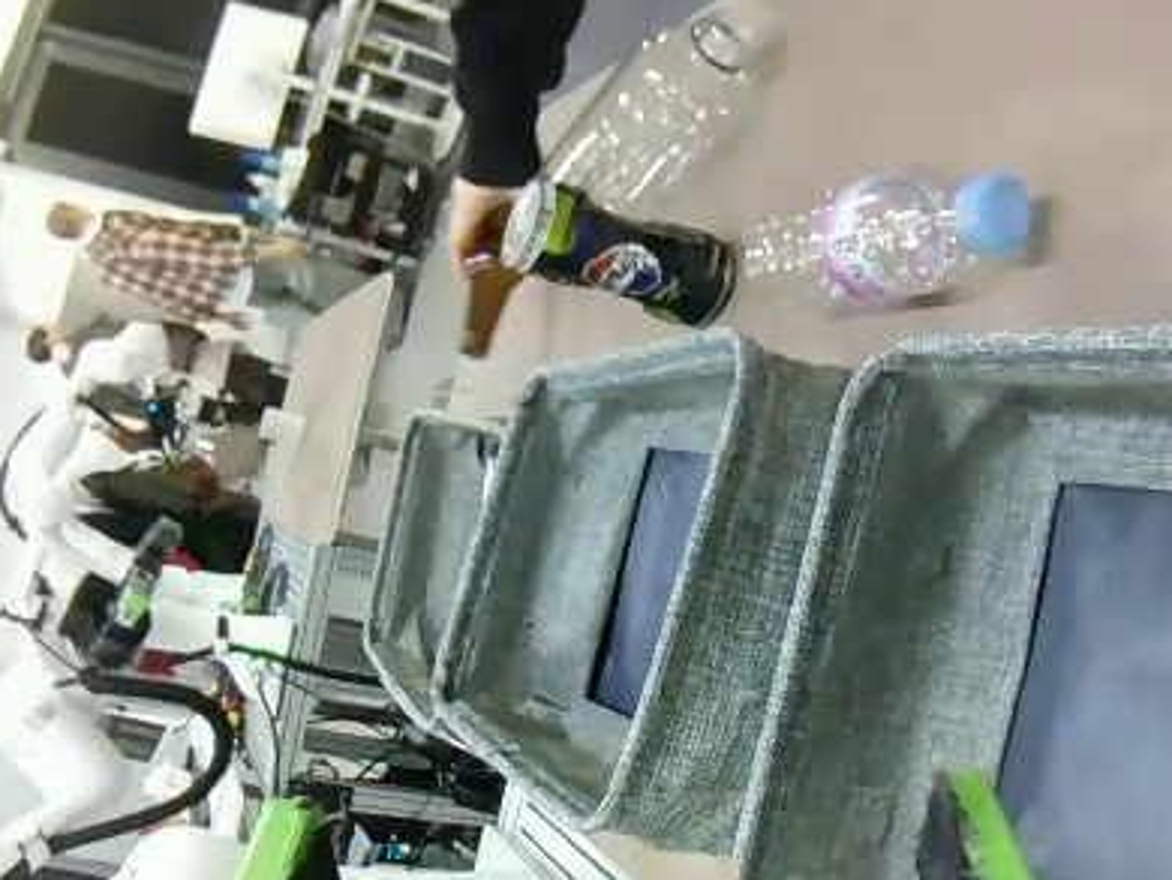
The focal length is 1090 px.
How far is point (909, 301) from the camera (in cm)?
49.1
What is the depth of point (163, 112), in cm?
537.4
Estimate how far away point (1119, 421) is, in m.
0.343
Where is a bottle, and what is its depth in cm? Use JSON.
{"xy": [891, 241], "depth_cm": 43.8}
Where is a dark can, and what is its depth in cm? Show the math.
Position in the image: (566, 241)
Edge pixels: (513, 218), (732, 292)
Size in the image = sqrt((732 - 513)^2 + (292 - 218)^2) = 231 px
True size ≈ 14.0 cm
Depth = focal length * true size / size in the image = 1090 * 14.0 / 231 = 66.1 cm
